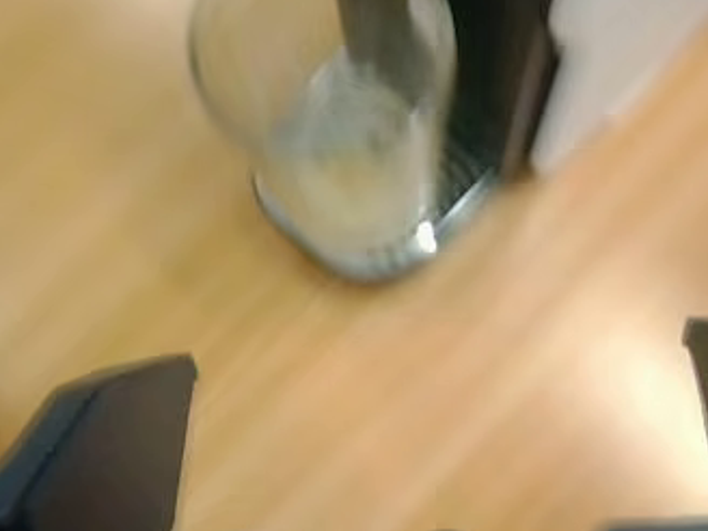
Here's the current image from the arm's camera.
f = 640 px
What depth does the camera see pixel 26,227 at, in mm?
305

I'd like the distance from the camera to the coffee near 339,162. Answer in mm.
186

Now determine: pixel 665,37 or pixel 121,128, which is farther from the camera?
pixel 121,128

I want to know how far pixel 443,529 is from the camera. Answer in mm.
245

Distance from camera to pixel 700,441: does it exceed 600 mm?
nope

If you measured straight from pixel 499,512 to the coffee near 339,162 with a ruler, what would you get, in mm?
153

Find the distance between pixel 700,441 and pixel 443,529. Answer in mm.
115

